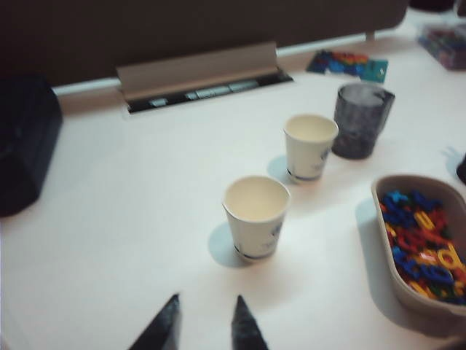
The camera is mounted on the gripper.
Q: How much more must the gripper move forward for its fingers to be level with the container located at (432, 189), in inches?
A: Still 12.2 in.
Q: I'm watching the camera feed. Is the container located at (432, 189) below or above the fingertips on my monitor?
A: In the image, the container located at (432, 189) is above the fingertips.
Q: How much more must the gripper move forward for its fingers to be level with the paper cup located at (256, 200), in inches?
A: Still 10.8 in.
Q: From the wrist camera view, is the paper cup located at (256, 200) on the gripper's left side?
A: no
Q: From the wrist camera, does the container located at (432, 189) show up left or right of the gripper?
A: My answer: right.
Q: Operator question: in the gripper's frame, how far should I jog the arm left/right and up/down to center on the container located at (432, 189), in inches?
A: In gripper coordinates, pointing the fingers straight at the container located at (432, 189) calls for a shift of 10.2 in to the right and 5.8 in down.
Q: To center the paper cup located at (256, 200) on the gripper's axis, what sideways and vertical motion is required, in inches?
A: Go 1.1 in to the right and 5.6 in down.
